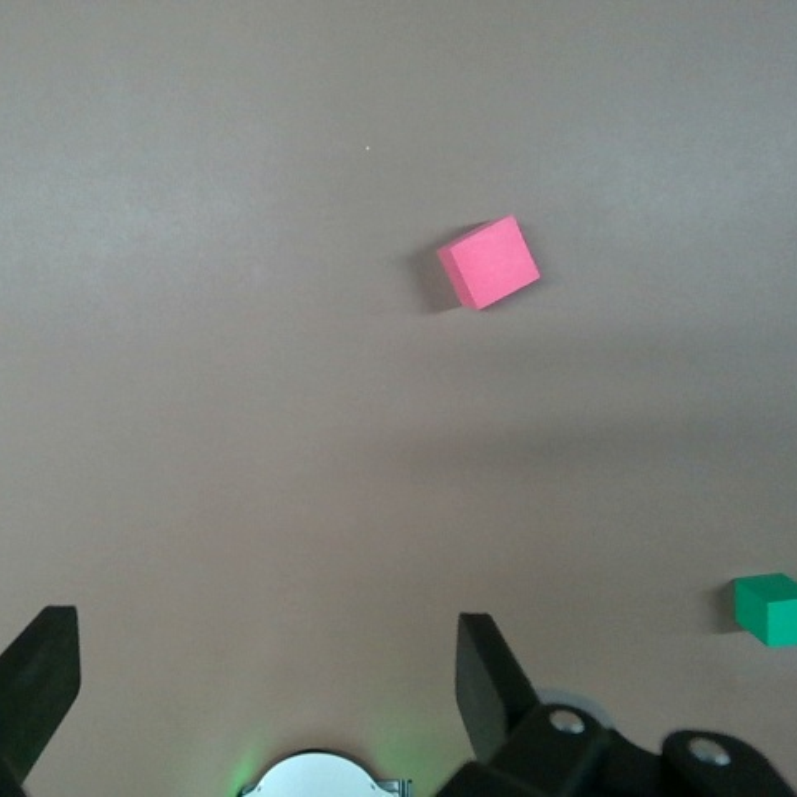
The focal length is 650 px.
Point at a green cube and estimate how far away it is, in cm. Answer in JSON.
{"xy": [776, 608], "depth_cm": 61.5}
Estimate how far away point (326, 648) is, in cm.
68.4
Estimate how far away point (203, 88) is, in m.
0.571
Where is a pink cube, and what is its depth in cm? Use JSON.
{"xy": [490, 263], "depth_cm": 54.6}
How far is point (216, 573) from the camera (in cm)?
66.8
